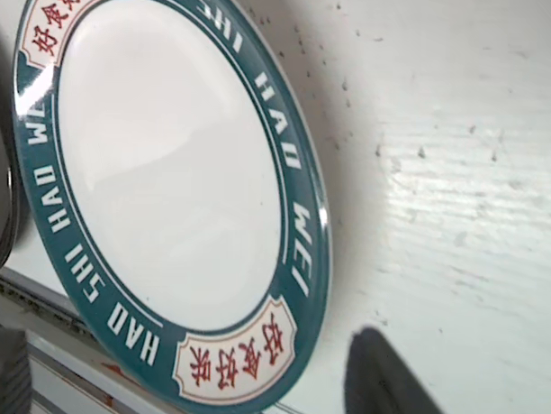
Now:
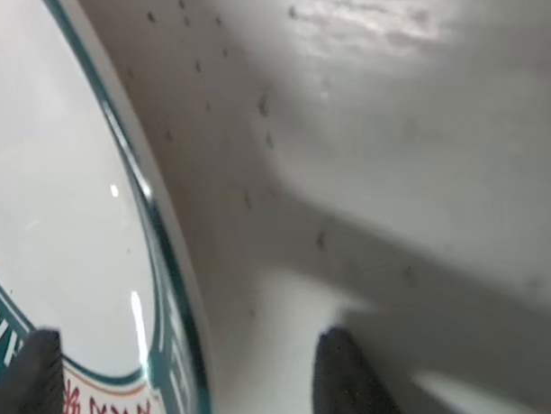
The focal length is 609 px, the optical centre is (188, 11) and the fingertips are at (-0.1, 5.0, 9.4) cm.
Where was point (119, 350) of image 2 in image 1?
[242, 301]
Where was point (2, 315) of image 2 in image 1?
[138, 321]
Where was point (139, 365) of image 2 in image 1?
[263, 295]
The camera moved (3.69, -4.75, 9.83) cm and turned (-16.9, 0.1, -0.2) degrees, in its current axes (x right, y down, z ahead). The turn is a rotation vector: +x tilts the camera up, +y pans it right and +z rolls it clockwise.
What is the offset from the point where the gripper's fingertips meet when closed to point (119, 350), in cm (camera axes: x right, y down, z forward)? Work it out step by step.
In image 1: (242, 301)
Lens distortion: small
Without the rotation = (242, 301) rotated by (16.9, -0.1, 0.2) degrees = (236, 103)
Shift in y = 103 - 350 = -247 px
Pixels from centre = 103 - 11 = 92 px
Depth = (focal length * move down - pixels from centre * move ahead) / shift = (609 * (-4.75) - 92 * 9.83) / (-247) = (-2892.75 - 904.36) / (-247) = -3797.11 / (-247) = 15.4 cm
Right of the camera ~ -1.7 cm
Down from the camera ~ 8.1 cm
Offset = (right, down, depth) - fingertips = (-1.7, 8.1, 15.4) - (-0.1, 5.0, 9.4) = (-1.6, 3.1, 6.0) cm
Between the fingers? no
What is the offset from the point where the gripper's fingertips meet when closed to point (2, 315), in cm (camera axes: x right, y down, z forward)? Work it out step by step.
In image 1: (138, 321)
Lens distortion: small
Without the rotation = (138, 321) rotated by (16.9, -0.1, 0.2) degrees = (141, 119)
Shift in y = 119 - 315 = -196 px
Pixels from centre = 119 - 11 = 108 px
Depth = (focal length * move down - pixels from centre * move ahead) / shift = (609 * (-4.75) - 108 * 9.83) / (-196) = (-2892.75 - 1061.64) / (-196) = -3954.39 / (-196) = 20.2 cm
Right of the camera ~ -6.2 cm
Down from the camera ~ 9.4 cm
Offset = (right, down, depth) - fingertips = (-6.2, 9.4, 20.2) - (-0.1, 5.0, 9.4) = (-6.1, 4.4, 10.8) cm
Between the fingers? no
